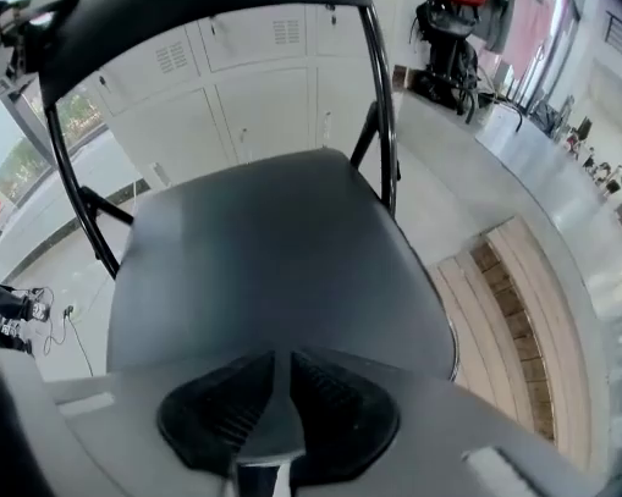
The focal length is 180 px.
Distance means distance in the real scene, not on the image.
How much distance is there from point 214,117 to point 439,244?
96.1 centimetres

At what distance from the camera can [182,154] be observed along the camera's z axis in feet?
1.521

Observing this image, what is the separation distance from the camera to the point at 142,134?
347 mm

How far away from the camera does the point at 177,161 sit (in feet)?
1.551

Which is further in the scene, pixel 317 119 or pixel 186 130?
pixel 317 119

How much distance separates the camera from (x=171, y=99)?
323 millimetres

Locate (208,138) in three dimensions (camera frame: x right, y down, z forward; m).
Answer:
(-0.306, -0.345, 0.465)

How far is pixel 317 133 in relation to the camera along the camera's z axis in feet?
1.997

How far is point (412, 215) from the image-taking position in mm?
813

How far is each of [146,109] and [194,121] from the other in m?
0.143

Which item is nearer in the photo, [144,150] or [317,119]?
[144,150]

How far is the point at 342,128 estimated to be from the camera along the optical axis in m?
0.624

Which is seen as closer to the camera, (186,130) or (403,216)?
(186,130)

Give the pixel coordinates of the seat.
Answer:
(268, 253)

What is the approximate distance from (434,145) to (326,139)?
0.716 metres

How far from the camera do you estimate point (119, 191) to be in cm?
71.7

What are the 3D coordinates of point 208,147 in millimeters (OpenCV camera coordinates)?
(-317, -329, 488)

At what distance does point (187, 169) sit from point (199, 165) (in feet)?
0.146
